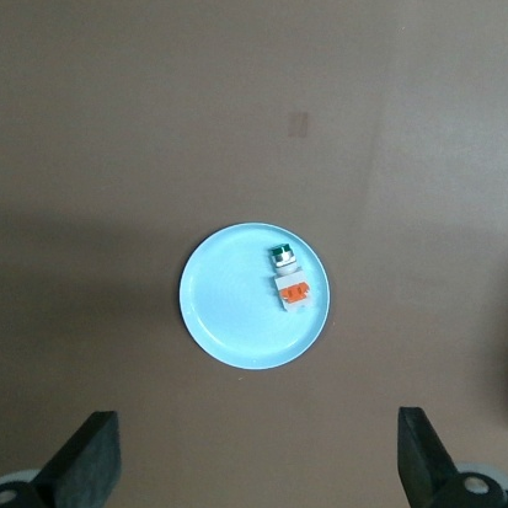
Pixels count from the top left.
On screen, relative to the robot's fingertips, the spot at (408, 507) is lower.
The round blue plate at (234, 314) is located 44 cm from the end effector's fingertips.
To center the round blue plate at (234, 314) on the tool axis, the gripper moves 6 cm left and 7 cm down.
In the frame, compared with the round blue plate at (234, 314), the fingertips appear lower.
